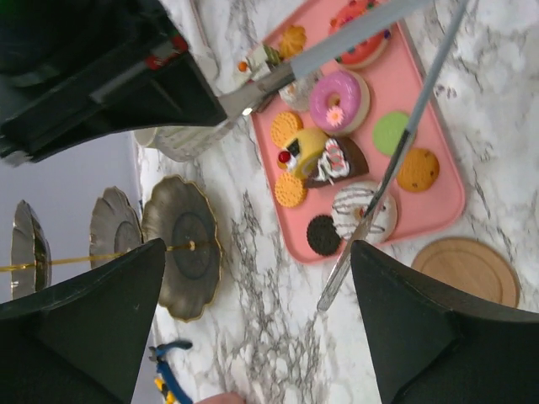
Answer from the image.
The gripper must shift which way to line up with the pink tray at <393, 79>, left or right?
Right
What is the forward (approach-axis) distance from the jaw tips to the pink tray?
Roughly 238 millimeters
Is the small cake slice at <343, 162> positioned to the left or right of the gripper in this frame?
Right
Tell me the distance from the viewpoint to the small cake slice at <343, 162>.
Roughly 345 millimeters
